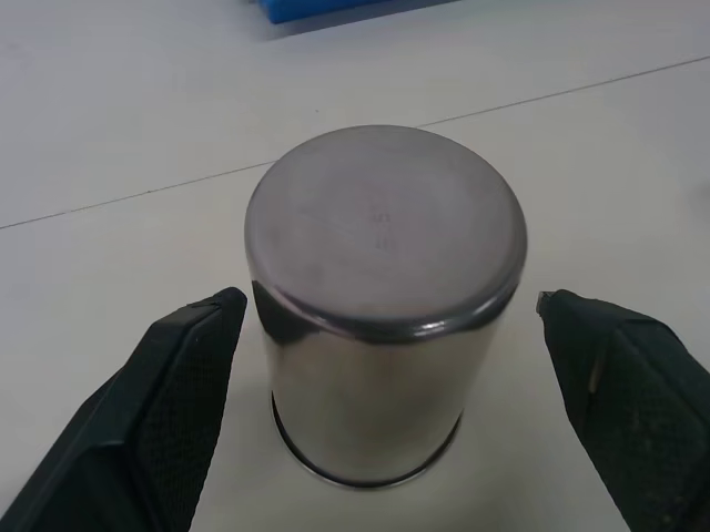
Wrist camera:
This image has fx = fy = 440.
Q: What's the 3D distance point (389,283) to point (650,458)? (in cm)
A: Around 4.5 cm.
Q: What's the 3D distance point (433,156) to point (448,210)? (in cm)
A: Around 1.4 cm.
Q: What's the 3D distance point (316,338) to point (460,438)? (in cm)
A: Around 6.9 cm.
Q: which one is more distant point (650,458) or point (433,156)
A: Point (433,156).
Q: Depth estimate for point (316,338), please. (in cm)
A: Around 6.9 cm.
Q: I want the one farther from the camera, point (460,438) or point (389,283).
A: Point (460,438).
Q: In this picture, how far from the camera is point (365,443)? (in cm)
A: Around 9.6 cm.
